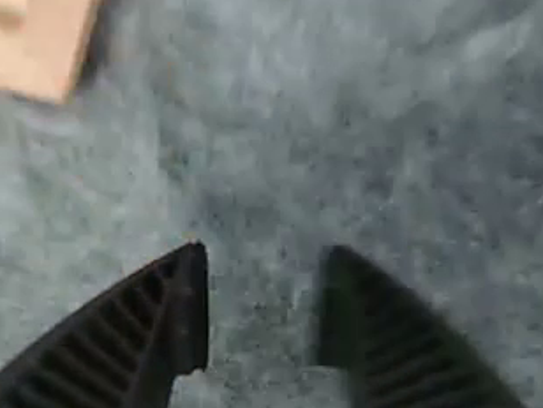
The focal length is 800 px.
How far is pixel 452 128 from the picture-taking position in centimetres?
13.7

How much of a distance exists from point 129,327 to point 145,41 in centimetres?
4.8

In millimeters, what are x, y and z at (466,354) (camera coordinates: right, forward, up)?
(24, 102, -18)

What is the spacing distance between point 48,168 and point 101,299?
0.032m

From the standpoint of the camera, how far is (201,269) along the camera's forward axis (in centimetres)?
11.8

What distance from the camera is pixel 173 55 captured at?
0.427ft

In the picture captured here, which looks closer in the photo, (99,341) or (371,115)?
(99,341)

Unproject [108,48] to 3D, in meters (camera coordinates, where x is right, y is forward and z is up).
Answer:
(-0.027, 0.128, 0.025)

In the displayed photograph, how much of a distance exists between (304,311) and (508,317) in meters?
0.036

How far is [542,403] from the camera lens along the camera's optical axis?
14.7cm

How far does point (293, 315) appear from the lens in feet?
0.453

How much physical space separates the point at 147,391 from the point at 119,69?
0.054 meters

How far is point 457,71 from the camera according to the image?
0.446 ft

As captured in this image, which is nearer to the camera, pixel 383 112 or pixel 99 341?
pixel 99 341

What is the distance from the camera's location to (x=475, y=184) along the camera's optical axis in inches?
5.49

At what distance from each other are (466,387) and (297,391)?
0.048 meters

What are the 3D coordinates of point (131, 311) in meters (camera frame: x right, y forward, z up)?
(-0.019, 0.109, -0.015)

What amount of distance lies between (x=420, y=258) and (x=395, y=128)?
23 mm

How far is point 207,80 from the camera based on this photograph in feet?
0.430

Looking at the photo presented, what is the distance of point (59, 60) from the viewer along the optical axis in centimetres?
11.9
